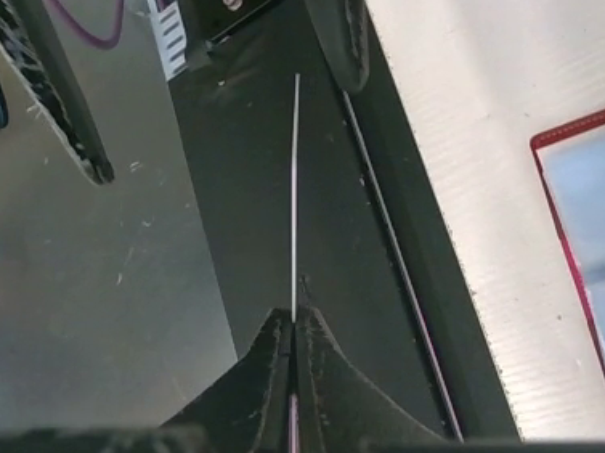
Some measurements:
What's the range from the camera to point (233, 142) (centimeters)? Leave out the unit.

44.2

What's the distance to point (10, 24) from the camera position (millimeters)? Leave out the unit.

123

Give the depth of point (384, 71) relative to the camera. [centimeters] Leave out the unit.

39.4

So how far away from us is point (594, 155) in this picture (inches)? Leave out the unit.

12.6

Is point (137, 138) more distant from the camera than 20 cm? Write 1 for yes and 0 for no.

1

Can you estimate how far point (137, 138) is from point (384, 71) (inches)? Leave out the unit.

8.3

